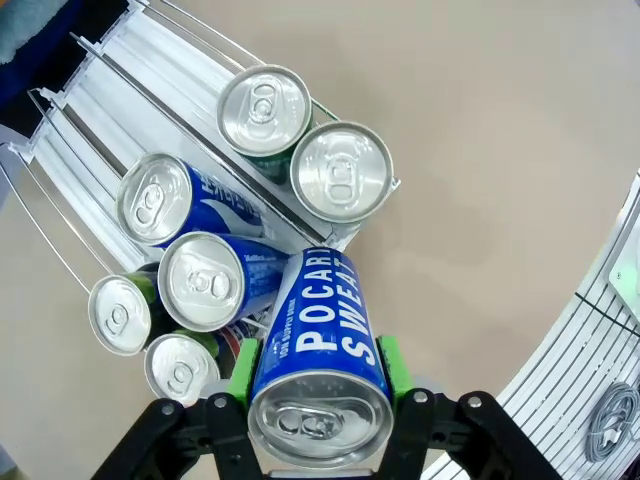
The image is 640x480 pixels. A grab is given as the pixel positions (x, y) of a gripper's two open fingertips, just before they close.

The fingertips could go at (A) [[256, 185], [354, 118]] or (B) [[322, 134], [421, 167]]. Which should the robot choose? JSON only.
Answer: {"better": "A", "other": "finger_hits_object"}

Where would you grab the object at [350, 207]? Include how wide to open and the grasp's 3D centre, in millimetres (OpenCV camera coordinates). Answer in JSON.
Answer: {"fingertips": [[268, 194], [339, 111]], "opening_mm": 66, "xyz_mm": [-10, -54, 209]}

